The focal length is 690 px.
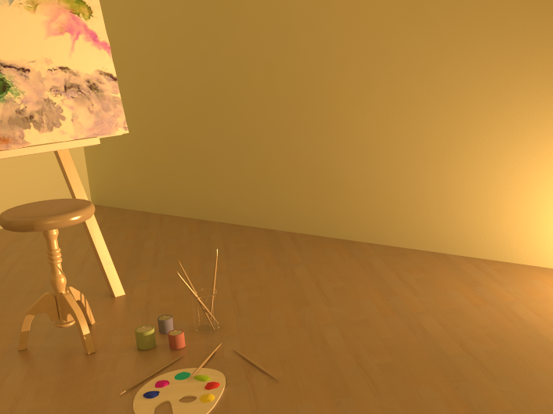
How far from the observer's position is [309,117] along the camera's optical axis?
12.7 feet

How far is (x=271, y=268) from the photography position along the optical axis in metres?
3.51

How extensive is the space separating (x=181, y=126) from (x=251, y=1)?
979mm

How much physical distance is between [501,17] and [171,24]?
2105 mm

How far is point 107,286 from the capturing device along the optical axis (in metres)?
3.29

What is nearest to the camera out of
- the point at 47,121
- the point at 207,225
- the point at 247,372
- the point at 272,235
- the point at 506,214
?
the point at 247,372

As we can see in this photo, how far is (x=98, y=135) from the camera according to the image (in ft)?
10.4

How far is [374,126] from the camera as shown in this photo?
3622 mm

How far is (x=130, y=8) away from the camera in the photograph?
179 inches

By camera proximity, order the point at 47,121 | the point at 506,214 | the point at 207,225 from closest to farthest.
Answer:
the point at 47,121, the point at 506,214, the point at 207,225

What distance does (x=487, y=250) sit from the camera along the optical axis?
3.38 meters

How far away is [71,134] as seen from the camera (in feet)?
10.2

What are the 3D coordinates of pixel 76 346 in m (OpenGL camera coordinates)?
(-0.79, -0.55, -2.75)

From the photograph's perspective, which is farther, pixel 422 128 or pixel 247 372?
pixel 422 128

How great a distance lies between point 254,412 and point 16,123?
1.65 meters

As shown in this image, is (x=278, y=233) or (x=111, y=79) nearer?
(x=111, y=79)

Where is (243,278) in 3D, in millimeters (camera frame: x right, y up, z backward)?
(-162, -348, -3388)

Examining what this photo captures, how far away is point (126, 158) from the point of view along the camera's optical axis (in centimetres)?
492

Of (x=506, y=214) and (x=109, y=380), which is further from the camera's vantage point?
(x=506, y=214)

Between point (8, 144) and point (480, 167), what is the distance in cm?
213

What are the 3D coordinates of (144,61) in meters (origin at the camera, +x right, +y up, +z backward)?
(-0.86, 0.95, -4.58)

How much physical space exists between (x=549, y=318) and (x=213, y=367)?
130cm

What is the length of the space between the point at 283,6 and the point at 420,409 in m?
2.45
